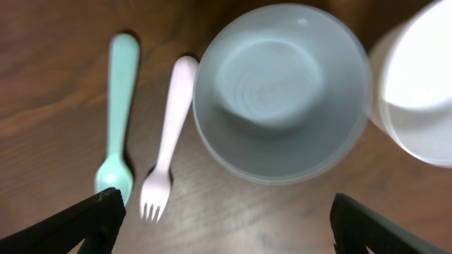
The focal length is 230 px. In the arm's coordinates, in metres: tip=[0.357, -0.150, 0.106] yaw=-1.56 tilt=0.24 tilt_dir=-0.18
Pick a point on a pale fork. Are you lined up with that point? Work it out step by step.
Pale fork: pixel (156, 189)
Where the gripper would land: (218, 141)
Gap right in the picture ≈ -0.056 m
Gap up in the picture ≈ -0.043 m
Picture right, in the arm's axes = (cos(yaw), sin(yaw)) = (cos(-1.56), sin(-1.56)) = (0.011, -1.000)
Picture up, in the arm's axes = (-sin(yaw), cos(yaw)) = (1.000, 0.011)
Move = gap right × picture right + gap up × picture up = -0.056 × (0.011, -1.000) + (-0.043) × (1.000, 0.011) = (-0.044, 0.056) m
Goal = tip + move = (0.357, -0.150) + (-0.044, 0.056) = (0.313, -0.094) m
Distance to move = √((-0.044)² + 0.056²) = 0.071 m
Lined up (within 0.02 m)? 0.071 ≥ 0.02, so no
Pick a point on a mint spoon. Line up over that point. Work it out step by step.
Mint spoon: pixel (114, 176)
Where the gripper would land: (218, 141)
Gap right in the picture ≈ -0.093 m
Gap up in the picture ≈ -0.031 m
Picture right, in the arm's axes = (cos(yaw), sin(yaw)) = (cos(-1.56), sin(-1.56)) = (0.011, -1.000)
Picture up, in the arm's axes = (-sin(yaw), cos(yaw)) = (1.000, 0.011)
Move = gap right × picture right + gap up × picture up = -0.093 × (0.011, -1.000) + (-0.031) × (1.000, 0.011) = (-0.032, 0.093) m
Goal = tip + move = (0.357, -0.150) + (-0.032, 0.093) = (0.325, -0.057) m
Distance to move = √((-0.032)² + 0.093²) = 0.098 m
Lined up before moving (within 0.02 m)? 0.098 ≥ 0.02, so no
